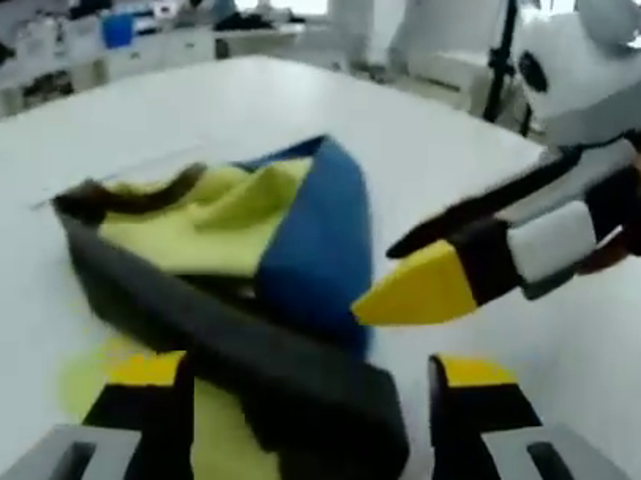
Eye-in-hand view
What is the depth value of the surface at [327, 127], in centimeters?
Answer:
46cm
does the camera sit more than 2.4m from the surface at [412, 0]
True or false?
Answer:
true
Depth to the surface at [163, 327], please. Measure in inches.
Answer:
6in
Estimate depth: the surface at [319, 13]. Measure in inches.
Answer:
164in
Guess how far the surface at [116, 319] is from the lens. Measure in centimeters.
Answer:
17cm
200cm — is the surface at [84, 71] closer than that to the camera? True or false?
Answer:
false
